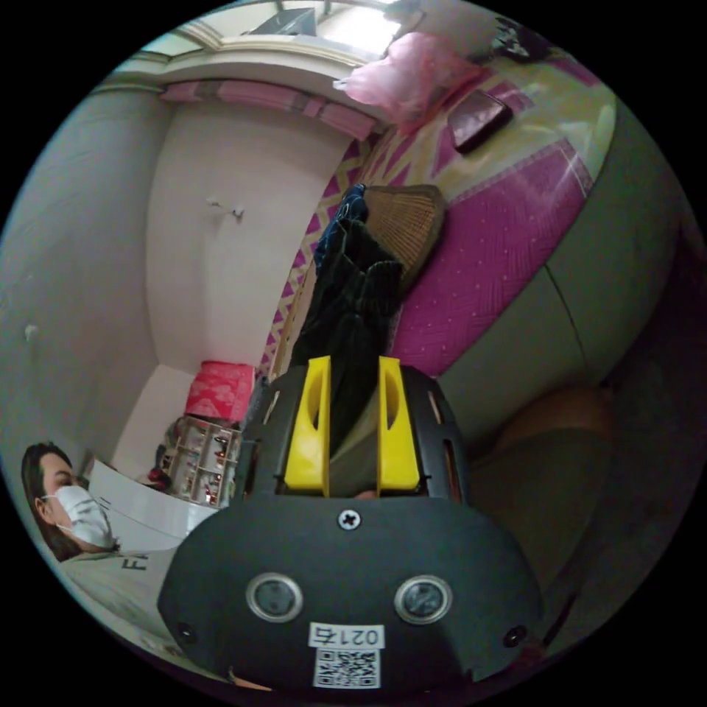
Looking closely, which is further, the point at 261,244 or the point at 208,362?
the point at 208,362

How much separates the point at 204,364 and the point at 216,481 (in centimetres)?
200.8

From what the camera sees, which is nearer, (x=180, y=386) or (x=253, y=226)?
(x=253, y=226)

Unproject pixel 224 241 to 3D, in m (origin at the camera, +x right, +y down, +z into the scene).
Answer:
(-1.567, -1.391, 1.993)

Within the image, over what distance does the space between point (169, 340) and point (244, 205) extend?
9.048 feet

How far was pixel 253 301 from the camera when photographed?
2633 millimetres

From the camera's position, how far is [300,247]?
2.18m

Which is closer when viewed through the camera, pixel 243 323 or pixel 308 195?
pixel 308 195

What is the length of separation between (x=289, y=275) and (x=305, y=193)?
1.00 meters

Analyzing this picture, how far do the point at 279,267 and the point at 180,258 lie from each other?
1446 mm

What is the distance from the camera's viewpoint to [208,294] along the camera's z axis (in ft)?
8.03

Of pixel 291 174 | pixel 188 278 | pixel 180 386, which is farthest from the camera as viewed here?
pixel 180 386

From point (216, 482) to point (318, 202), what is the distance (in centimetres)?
406.9

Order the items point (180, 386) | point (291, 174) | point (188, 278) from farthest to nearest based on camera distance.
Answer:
point (180, 386) → point (188, 278) → point (291, 174)

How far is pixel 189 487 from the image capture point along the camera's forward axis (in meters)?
2.21

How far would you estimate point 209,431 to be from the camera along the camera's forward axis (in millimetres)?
2883

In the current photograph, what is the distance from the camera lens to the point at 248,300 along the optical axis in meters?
2.61

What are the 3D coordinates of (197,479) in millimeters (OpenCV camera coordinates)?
(-2451, 1872, 2370)

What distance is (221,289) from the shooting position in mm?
2422

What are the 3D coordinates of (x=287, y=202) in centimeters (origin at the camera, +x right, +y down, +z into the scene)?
(-72.5, -165.7, 179.6)

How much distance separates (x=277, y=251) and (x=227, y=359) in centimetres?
218.5

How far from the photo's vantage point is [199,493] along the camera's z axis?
7.511 ft

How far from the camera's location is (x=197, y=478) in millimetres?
2360
